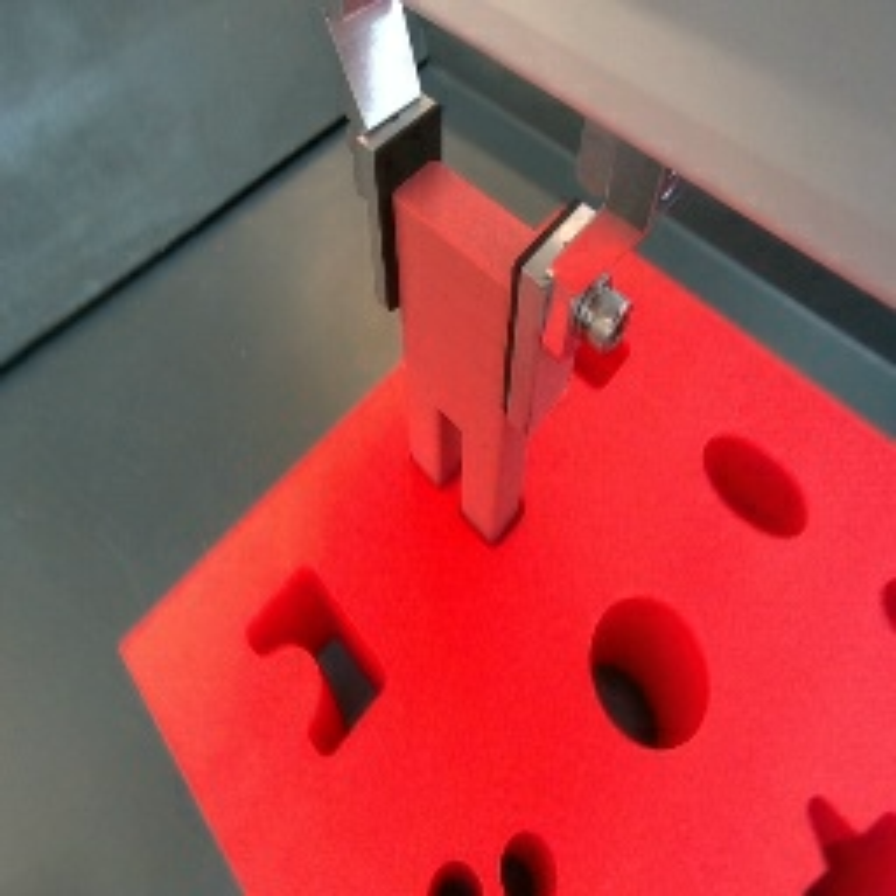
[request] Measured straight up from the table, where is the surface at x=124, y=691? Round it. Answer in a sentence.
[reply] Its height is 0 centimeters.
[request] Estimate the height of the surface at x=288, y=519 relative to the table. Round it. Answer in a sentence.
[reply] It's 5 centimeters up.
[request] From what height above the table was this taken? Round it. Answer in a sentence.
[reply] The camera is at 21 centimeters.
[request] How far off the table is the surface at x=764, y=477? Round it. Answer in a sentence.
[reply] It's 4 centimeters up.
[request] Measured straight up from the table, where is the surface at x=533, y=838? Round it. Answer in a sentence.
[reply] It's 5 centimeters up.
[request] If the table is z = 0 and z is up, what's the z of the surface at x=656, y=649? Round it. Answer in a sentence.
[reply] Its height is 3 centimeters.
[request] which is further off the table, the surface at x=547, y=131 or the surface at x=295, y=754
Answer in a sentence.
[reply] The surface at x=295, y=754 is higher.
